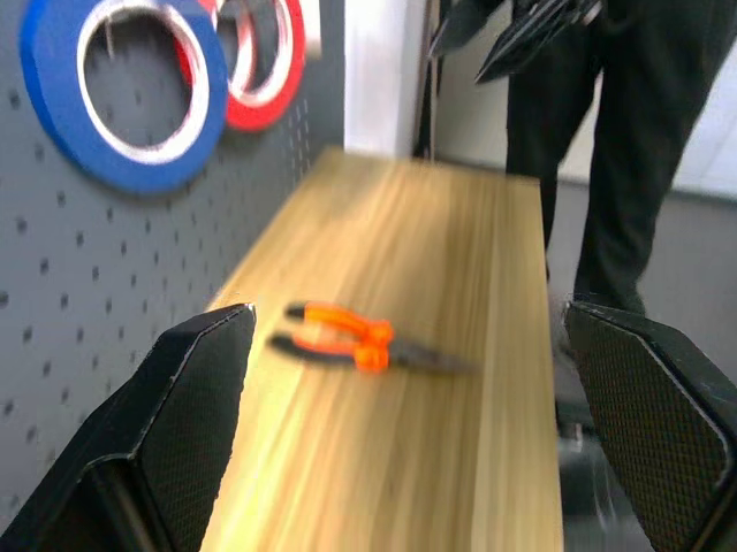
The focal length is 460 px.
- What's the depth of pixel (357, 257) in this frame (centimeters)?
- 44.3 cm
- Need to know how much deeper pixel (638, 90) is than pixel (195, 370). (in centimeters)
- 69.6 cm
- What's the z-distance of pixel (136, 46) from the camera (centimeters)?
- 24.8 cm
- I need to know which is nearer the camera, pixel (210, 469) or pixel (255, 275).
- pixel (210, 469)
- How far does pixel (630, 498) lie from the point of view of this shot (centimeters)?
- 7.7 cm
